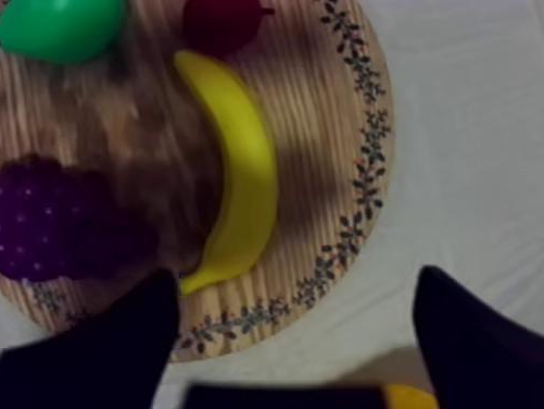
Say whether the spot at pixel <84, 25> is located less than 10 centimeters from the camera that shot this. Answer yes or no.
No

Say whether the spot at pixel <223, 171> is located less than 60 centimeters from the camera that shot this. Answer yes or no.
Yes

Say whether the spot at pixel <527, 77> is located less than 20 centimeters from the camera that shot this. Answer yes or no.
No

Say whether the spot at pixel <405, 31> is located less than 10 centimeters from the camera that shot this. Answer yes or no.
No

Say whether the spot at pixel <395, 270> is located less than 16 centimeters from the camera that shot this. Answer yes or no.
No

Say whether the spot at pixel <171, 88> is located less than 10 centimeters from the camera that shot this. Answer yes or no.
No

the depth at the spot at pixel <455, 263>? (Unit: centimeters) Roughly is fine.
Around 33 centimeters.

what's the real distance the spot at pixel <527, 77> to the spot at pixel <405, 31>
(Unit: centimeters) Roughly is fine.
Somewhere around 14 centimeters.

